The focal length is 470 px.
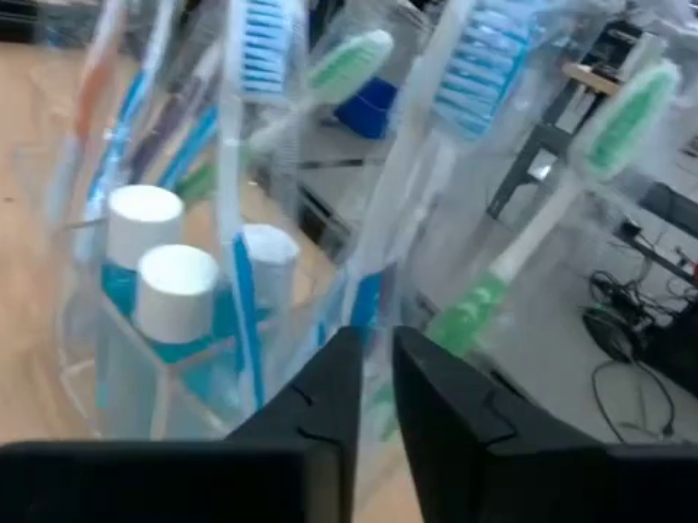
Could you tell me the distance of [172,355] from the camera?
12.9cm

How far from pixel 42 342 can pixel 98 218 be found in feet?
0.225

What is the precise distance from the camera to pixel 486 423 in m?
0.063

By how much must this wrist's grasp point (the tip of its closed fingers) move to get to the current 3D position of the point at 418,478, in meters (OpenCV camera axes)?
(0.007, 0.020, -0.024)

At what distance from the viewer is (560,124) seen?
7.950 ft

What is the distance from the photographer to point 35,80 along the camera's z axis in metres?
0.380

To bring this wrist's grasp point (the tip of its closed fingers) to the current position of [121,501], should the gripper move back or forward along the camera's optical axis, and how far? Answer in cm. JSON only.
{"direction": "back", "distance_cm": 7.4}

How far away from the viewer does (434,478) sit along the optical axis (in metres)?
0.077

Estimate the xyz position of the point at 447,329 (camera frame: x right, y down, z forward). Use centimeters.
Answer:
(2.8, 1.9, 13.6)

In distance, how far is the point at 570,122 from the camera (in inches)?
101.23

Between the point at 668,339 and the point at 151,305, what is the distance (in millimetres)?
2302

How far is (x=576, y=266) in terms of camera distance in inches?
98.63

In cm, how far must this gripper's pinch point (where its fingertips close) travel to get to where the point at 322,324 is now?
3.9

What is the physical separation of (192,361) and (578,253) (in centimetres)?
283.3

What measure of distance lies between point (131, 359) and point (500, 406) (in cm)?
11.3

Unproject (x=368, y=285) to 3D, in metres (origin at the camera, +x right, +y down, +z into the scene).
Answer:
(0.006, 0.007, 0.140)

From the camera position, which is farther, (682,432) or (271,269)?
(682,432)

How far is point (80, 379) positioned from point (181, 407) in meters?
0.091

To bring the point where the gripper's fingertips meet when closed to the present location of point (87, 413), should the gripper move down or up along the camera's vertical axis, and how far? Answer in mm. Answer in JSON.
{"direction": "down", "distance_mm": 42}

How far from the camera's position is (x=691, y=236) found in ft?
6.685

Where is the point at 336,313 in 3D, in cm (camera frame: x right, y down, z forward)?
(-0.4, 1.6, 14.4)

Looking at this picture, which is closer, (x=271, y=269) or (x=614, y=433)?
(x=271, y=269)

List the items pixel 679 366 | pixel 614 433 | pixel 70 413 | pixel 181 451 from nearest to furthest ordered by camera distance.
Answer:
pixel 181 451 → pixel 70 413 → pixel 614 433 → pixel 679 366

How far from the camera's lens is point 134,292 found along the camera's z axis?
0.462 ft

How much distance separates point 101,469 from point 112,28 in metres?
0.189

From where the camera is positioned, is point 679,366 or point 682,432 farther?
point 679,366

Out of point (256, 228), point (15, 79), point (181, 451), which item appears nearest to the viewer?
point (181, 451)
